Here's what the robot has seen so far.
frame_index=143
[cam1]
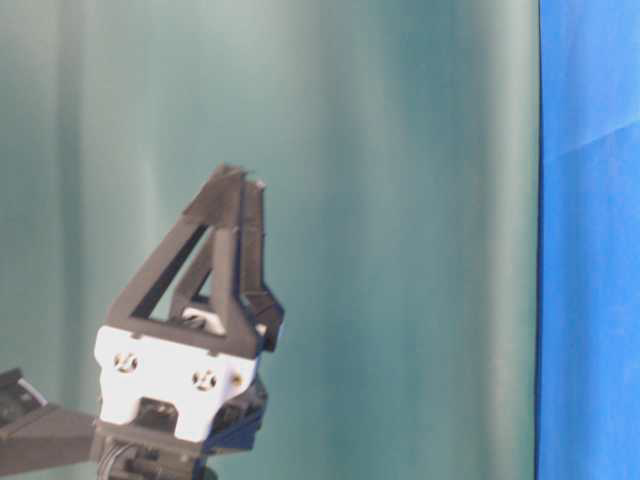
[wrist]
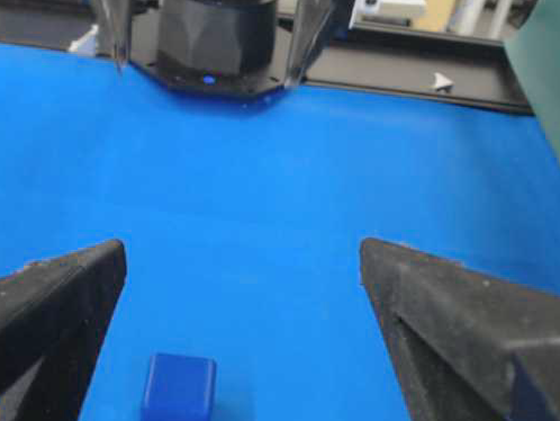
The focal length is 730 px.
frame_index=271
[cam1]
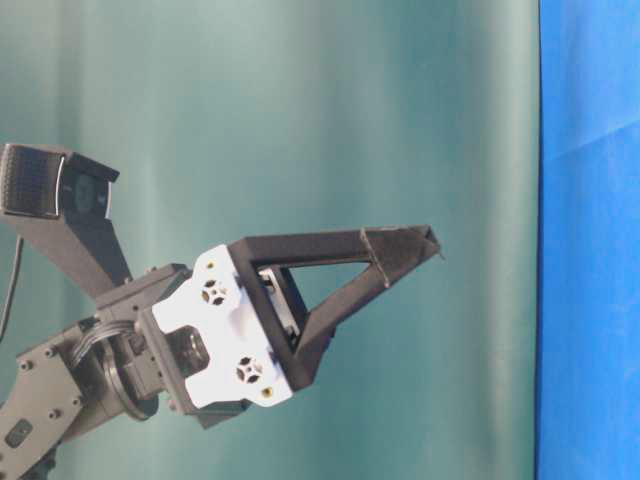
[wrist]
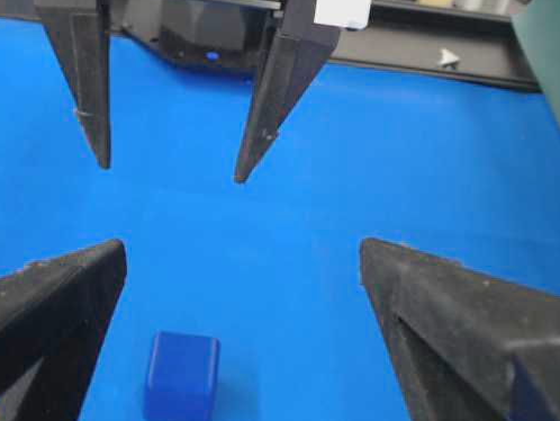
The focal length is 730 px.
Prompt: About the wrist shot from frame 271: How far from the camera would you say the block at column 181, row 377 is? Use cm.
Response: It's about 40.2 centimetres away.

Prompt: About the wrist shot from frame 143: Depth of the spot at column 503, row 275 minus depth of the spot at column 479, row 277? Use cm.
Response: That's about 48.3 centimetres.

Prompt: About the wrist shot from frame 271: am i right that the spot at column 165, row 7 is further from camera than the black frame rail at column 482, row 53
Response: Nope.

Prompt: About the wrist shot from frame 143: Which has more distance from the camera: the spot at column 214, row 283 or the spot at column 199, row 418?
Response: The spot at column 214, row 283 is more distant.

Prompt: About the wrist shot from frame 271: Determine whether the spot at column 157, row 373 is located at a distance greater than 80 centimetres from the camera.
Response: Nope.

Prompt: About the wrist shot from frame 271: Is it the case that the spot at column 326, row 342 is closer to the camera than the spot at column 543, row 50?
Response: Yep.

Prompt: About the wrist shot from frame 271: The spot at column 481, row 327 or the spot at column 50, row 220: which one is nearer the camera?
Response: The spot at column 481, row 327 is closest.

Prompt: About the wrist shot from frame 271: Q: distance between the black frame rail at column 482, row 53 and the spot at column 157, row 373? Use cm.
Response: About 62.5 centimetres apart.

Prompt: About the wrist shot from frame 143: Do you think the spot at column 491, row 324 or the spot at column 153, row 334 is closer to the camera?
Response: The spot at column 491, row 324, by the look of it.

